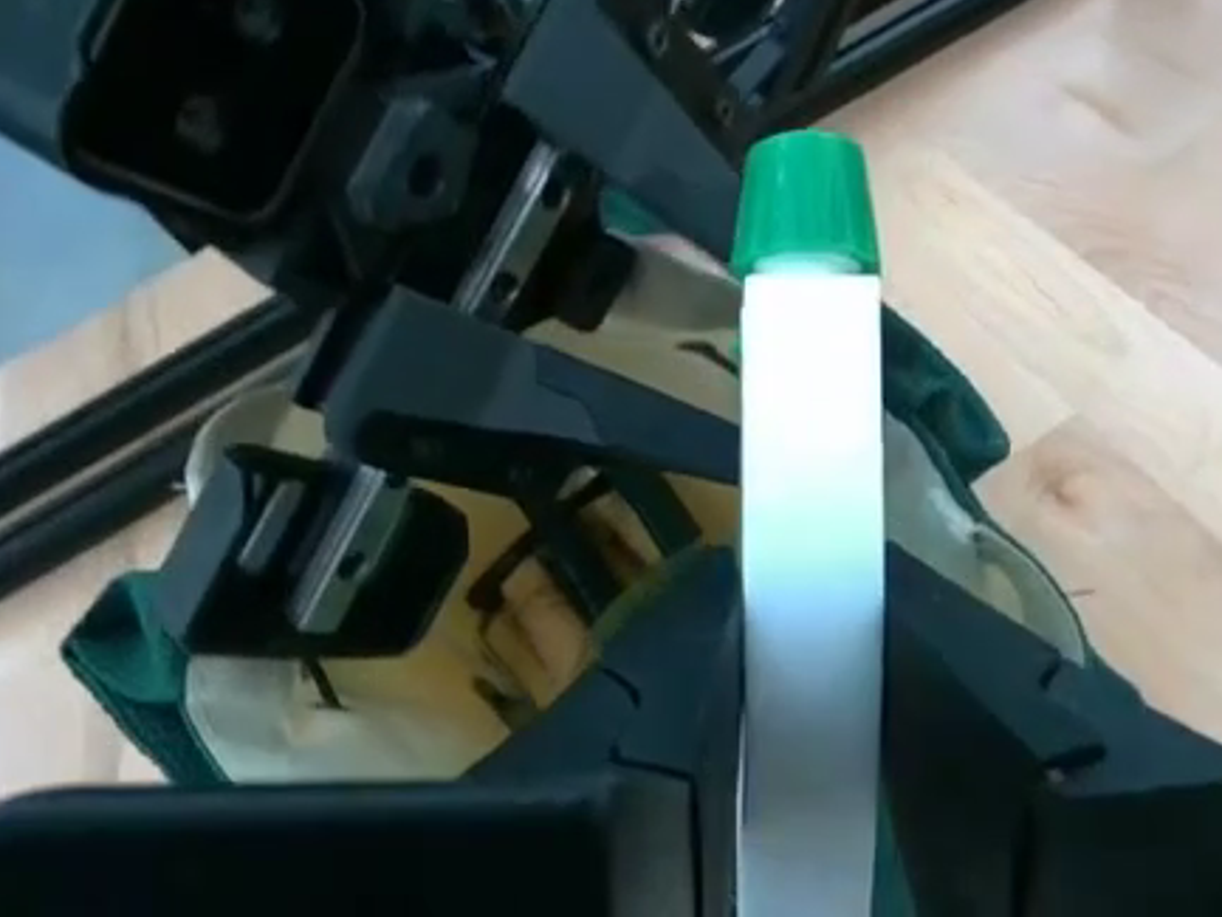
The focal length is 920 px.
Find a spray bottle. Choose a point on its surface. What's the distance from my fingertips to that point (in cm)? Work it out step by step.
Where the fingertips would meet: at (786, 577), depth: about 11.0 cm
Spray bottle: at (808, 466), depth: about 8.8 cm
Ahead = object depth - fingertip depth = 8.8 - 11.0 = -2.2 cm
Right of the fingertips: about 0.0 cm
Down from the fingertips: about -1.4 cm
Total distance = sqrt(ahead^2 + right^2 + down^2) = sqrt((-2.2)^2 + 0.0^2 + (-1.4)^2) = 2.6 cm
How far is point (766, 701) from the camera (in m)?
0.085
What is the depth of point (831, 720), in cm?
8.6
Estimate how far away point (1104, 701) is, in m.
0.067
